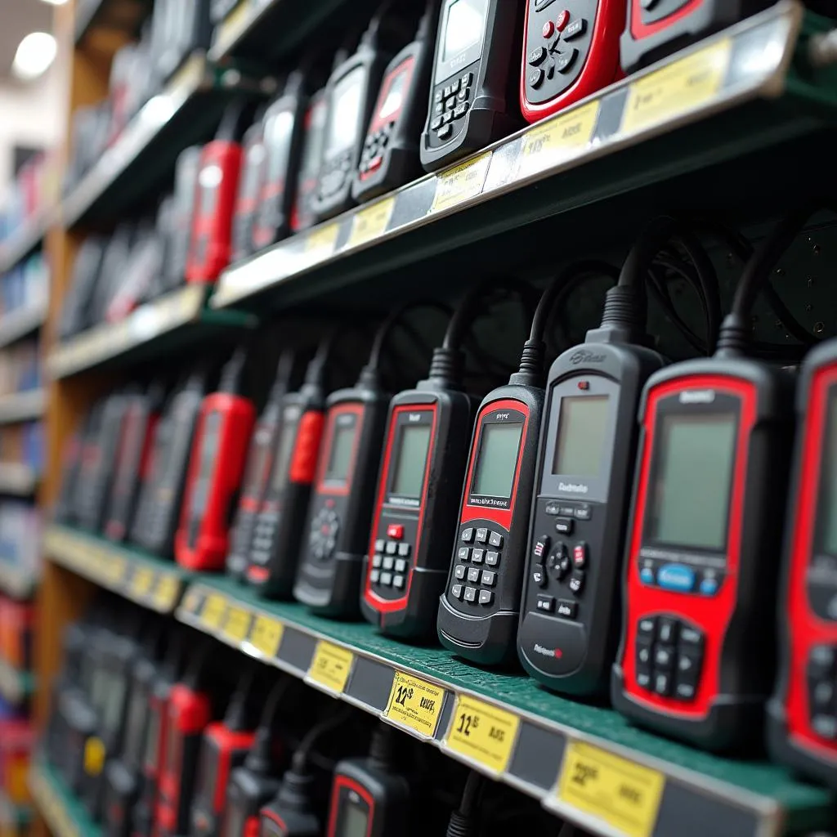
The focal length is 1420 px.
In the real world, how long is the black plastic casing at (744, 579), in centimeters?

16.9 cm.

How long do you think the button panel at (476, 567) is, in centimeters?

4.8 cm.

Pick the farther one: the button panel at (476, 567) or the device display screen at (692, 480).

The button panel.

